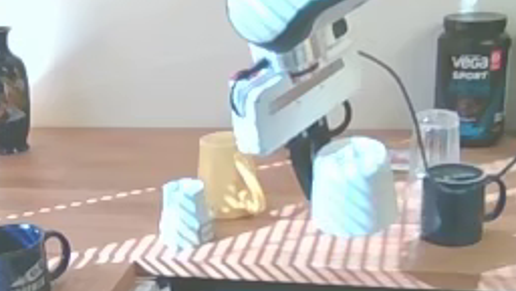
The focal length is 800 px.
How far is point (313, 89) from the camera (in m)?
0.95
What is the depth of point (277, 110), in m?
0.91
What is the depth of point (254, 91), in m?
0.89
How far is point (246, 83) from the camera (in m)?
0.89
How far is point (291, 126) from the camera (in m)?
0.93
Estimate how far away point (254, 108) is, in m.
0.89
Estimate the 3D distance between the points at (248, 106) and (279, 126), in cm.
5.4
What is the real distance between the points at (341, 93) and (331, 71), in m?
0.03
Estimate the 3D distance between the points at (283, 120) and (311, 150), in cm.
7.3
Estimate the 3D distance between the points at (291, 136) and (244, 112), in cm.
9.2
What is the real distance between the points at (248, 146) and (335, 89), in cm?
15.0
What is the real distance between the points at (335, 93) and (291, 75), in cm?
8.8
